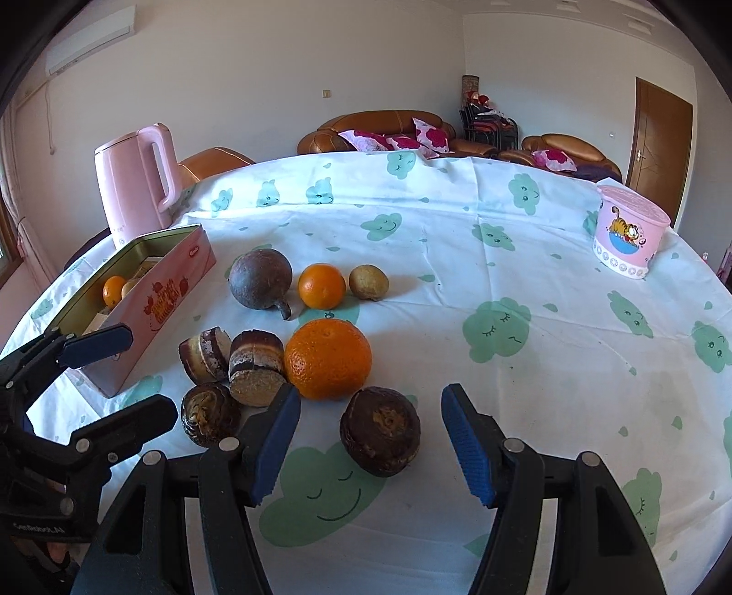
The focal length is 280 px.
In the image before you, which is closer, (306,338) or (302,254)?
(306,338)

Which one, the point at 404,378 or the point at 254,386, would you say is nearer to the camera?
the point at 254,386

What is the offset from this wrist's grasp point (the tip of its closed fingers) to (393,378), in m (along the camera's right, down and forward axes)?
(0.013, 0.000, 0.028)

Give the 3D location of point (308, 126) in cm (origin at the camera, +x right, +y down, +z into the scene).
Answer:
(-57.4, -176.5, 215.4)

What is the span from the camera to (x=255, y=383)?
13.3 centimetres

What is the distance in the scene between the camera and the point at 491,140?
287.3 cm

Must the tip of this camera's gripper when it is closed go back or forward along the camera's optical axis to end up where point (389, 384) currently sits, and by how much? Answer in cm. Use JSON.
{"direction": "forward", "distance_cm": 2.5}

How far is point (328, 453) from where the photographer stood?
0.413 ft

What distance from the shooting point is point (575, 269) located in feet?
0.752

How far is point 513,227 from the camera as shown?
297mm

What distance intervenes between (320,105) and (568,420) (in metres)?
2.916

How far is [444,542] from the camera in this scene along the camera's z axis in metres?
0.088

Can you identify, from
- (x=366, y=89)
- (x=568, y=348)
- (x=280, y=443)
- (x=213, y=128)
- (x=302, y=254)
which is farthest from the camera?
(x=366, y=89)

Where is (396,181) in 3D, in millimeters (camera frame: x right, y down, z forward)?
(37, -182, 350)

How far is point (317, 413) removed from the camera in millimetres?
143

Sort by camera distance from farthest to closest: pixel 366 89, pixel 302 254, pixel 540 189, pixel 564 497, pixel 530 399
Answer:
pixel 366 89
pixel 540 189
pixel 302 254
pixel 530 399
pixel 564 497

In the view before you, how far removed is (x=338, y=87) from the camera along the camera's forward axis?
208.6 cm

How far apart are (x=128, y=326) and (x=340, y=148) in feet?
7.674

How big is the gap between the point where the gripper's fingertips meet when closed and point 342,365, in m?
0.019

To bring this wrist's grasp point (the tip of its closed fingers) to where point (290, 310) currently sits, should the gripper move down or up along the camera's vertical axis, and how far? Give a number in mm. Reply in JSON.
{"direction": "up", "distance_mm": 40}

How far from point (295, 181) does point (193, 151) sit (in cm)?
207.5

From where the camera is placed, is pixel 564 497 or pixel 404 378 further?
pixel 404 378

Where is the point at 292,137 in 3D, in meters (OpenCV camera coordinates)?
(-0.704, -1.614, 2.120)

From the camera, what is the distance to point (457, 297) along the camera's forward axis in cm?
20.6

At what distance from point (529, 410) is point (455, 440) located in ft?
0.219

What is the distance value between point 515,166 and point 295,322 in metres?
0.362

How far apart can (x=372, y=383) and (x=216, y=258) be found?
0.245 m
